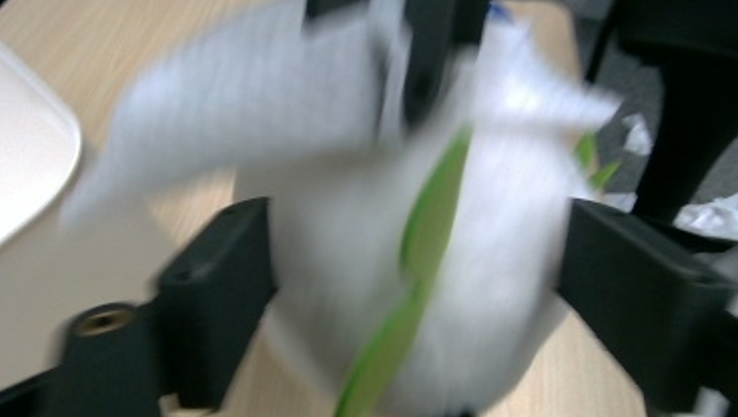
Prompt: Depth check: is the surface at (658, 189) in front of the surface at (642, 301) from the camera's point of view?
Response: No

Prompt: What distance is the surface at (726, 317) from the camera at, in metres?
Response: 0.063 m

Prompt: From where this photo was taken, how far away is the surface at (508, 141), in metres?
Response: 0.099 m

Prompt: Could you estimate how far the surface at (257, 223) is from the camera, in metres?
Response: 0.085 m

